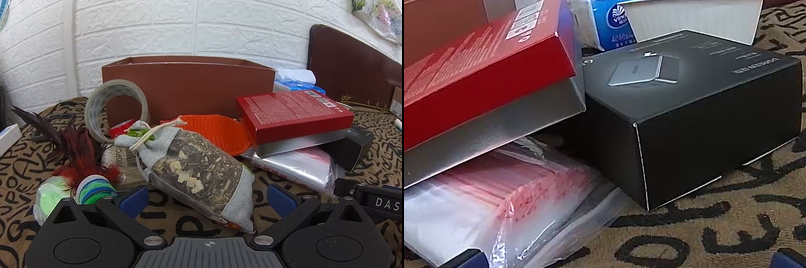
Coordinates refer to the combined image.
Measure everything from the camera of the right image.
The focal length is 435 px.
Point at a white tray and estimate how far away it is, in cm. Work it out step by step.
Location: (695, 16)
Edge pixels: (626, 17), (759, 18)
Size in pixels = sqrt((759 - 626)^2 + (18 - 17)^2) = 133 px
Actual size ≈ 9.8 cm
Depth = focal length * actual size / size in pixels = 435 * 9.8 / 133 = 32.1 cm
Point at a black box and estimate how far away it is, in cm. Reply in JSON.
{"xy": [695, 115], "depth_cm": 17.7}
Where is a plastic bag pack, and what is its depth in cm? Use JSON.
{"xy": [499, 208], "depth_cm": 16.7}
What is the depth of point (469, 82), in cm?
16.2
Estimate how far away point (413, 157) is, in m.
0.177
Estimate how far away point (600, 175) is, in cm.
20.1
